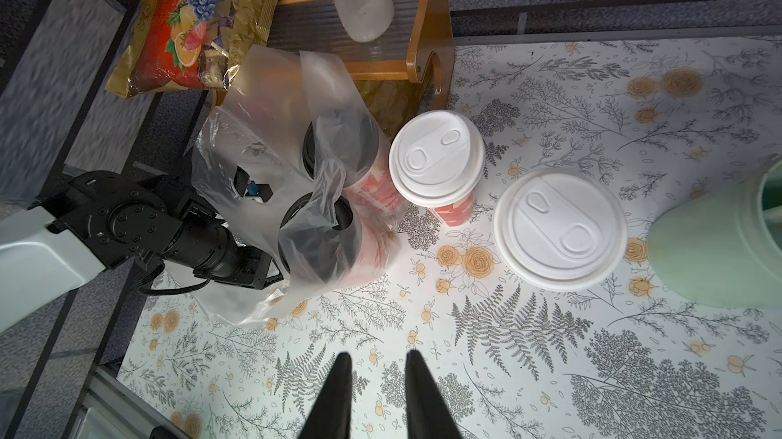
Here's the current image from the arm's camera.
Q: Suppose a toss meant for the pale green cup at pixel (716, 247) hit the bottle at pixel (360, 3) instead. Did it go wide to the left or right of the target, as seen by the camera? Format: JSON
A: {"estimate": "left"}
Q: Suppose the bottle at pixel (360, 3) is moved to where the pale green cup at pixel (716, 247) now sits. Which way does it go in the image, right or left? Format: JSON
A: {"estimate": "right"}
